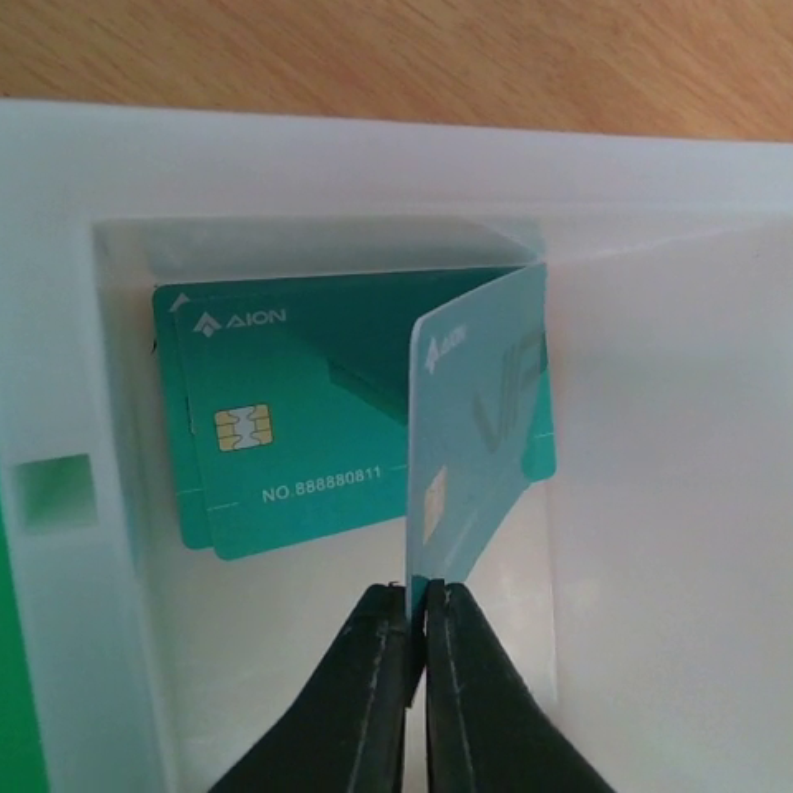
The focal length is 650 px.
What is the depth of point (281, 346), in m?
0.138
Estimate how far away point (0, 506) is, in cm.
6.0
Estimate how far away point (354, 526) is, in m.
0.148
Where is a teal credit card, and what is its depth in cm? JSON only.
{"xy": [283, 370], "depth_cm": 13.9}
